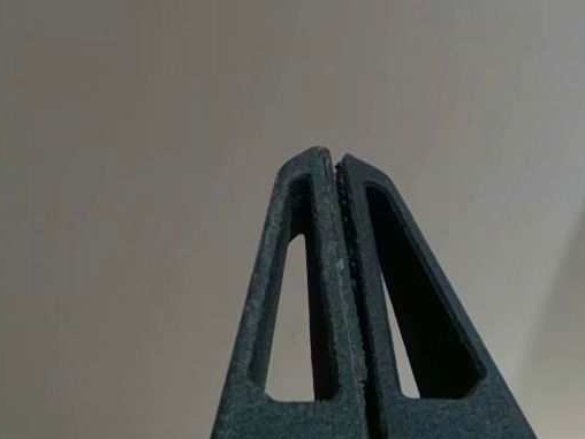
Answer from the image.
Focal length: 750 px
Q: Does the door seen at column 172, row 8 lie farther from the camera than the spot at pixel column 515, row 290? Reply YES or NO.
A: NO.
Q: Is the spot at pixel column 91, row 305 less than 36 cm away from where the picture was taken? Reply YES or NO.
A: NO.
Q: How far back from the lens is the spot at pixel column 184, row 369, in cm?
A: 75.4 cm.
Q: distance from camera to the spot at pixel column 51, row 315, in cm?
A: 70.1 cm.
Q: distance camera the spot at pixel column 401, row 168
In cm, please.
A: 59.2 cm.
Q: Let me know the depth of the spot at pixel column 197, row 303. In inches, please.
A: 27.2 in.
